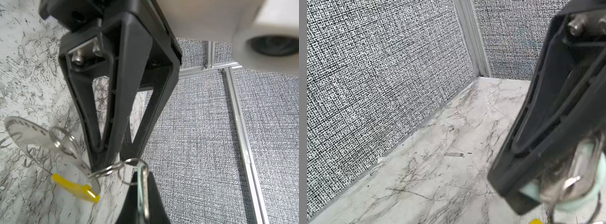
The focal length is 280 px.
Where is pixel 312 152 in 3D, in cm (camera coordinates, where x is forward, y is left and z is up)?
(61.8, 23.6, -6.3)

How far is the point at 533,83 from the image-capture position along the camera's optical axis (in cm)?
11.5

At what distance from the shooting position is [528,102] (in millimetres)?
113

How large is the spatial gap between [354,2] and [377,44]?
8.6 cm

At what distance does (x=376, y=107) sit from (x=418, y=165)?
168 millimetres

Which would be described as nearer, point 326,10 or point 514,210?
point 514,210

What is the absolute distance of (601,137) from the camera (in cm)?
8.1

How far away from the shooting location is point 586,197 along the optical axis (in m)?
0.076

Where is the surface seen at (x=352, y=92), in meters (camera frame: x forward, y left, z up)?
(0.657, 0.191, 0.040)

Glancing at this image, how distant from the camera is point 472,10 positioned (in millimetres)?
821

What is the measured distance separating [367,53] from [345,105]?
106 mm

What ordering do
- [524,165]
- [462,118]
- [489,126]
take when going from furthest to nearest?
1. [462,118]
2. [489,126]
3. [524,165]

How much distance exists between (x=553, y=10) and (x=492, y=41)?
22.5cm

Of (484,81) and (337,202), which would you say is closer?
(337,202)

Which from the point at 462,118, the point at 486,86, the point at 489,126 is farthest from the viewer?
the point at 486,86

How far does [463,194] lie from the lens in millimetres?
497

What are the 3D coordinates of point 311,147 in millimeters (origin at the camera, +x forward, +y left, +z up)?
(616, 237, -54)

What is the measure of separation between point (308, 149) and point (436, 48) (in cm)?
34.2

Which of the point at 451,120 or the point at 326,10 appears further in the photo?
the point at 451,120

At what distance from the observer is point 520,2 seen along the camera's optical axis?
2.348 ft

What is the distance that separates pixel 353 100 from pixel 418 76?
161mm

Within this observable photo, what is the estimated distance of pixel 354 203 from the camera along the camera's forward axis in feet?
1.903

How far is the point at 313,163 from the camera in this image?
0.621 metres
